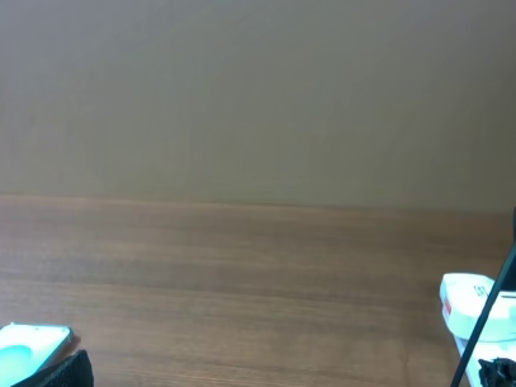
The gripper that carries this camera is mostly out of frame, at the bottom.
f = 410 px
- does the gripper need to shift left to line up with the phone @ [22, 348]
- yes
- Would the gripper still be short of the phone @ [22, 348] after advancing 12 inches in the direction it points?
- no
